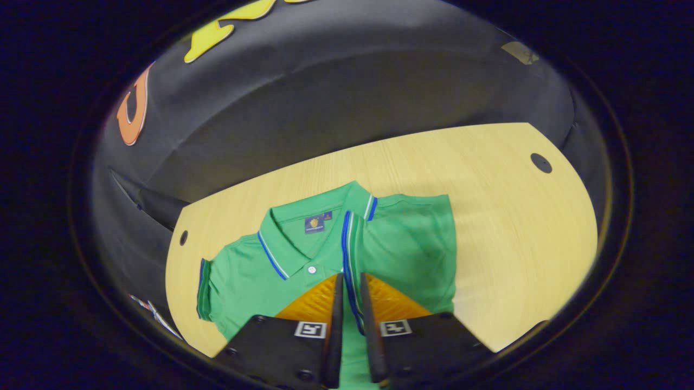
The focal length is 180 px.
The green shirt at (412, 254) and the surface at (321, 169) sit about 21.6 centimetres from each other.
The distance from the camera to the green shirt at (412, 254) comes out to 16.3 centimetres.
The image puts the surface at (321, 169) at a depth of 29.8 centimetres.
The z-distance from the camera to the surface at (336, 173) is 28.1 centimetres.
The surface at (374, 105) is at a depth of 23.6 centimetres.
